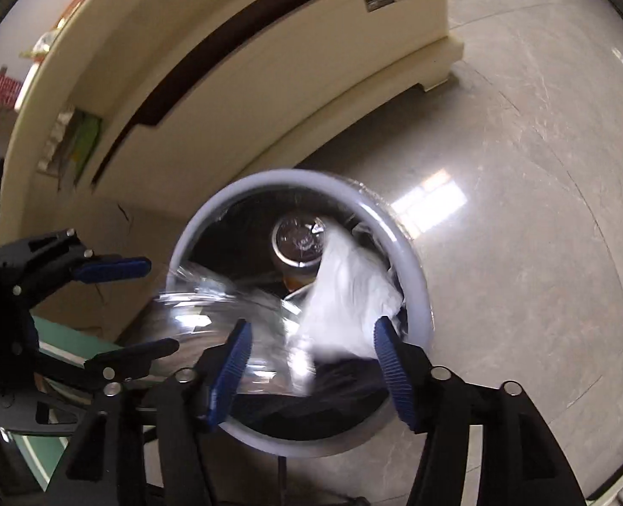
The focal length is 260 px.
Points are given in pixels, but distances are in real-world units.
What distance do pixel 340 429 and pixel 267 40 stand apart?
0.379 m

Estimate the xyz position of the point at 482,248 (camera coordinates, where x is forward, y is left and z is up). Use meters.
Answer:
(0.345, -0.267, 0.008)

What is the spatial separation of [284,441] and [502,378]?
360mm

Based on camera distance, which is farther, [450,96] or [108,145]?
[450,96]

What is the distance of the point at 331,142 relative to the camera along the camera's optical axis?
1.498 feet

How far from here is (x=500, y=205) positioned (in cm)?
33.7

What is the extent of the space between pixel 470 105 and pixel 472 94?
0.106ft

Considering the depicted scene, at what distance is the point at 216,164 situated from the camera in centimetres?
34.7

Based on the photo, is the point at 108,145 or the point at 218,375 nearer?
the point at 218,375

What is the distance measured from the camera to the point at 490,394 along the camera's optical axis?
0.061 m

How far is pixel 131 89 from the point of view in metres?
0.181

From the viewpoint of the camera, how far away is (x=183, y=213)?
39.5 cm

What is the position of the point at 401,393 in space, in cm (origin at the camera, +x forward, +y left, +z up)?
(7.6, -3.1, -4.8)

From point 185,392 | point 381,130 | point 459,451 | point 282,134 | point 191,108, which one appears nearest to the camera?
point 459,451

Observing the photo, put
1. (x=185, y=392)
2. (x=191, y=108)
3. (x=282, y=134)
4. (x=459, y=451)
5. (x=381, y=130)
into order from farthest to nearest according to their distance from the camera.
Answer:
(x=381, y=130)
(x=282, y=134)
(x=191, y=108)
(x=185, y=392)
(x=459, y=451)

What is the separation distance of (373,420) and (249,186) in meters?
0.203

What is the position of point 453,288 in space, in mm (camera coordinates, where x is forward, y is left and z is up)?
(359, -218, -54)

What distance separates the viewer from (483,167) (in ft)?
1.155

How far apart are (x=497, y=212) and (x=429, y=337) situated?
0.322 meters

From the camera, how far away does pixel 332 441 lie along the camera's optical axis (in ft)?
0.529

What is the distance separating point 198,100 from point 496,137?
46.7cm

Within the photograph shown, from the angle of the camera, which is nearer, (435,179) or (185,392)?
(185,392)

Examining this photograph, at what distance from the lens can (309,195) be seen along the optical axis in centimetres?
20.1
